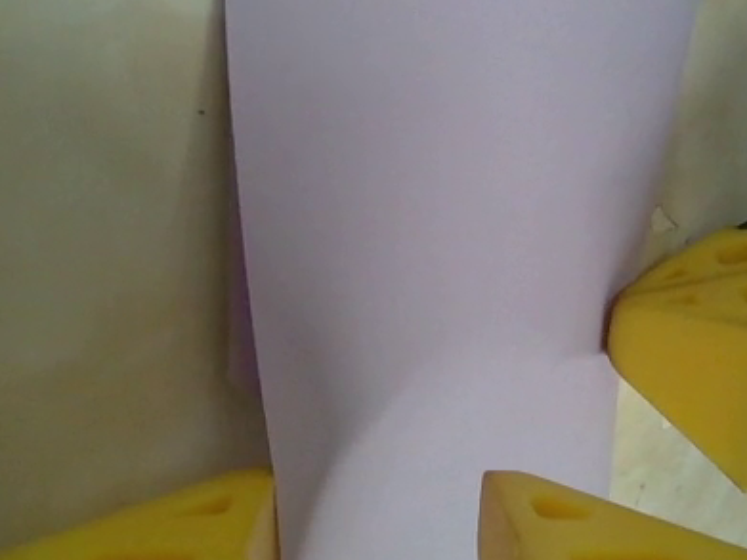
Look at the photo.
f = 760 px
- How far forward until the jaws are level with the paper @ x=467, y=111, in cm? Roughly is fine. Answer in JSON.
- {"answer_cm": 4}
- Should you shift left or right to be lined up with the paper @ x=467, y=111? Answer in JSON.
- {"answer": "right"}
